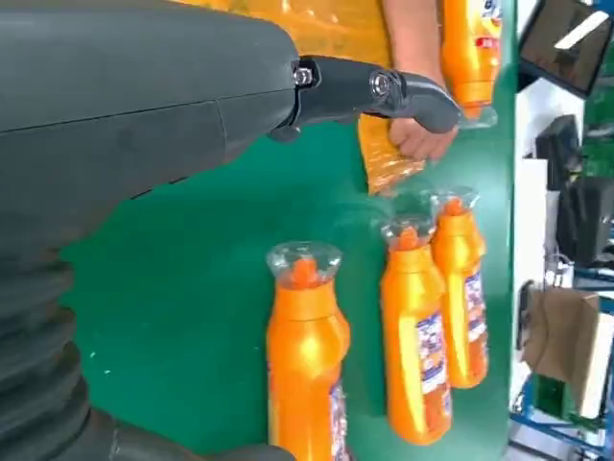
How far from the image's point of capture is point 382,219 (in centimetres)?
47.3

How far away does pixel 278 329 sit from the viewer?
348 mm

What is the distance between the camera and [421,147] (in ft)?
1.462

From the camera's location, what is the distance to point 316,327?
0.341m

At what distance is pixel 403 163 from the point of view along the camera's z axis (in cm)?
46.2

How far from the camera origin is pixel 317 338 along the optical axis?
34.0 centimetres

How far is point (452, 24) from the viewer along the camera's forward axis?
1.369 feet

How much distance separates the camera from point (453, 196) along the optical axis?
531 millimetres

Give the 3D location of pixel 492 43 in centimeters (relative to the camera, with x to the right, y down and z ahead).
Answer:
(20.1, -20.3, 42.5)

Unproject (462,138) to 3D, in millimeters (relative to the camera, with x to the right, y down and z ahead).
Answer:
(227, -134, 578)

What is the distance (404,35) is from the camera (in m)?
0.399
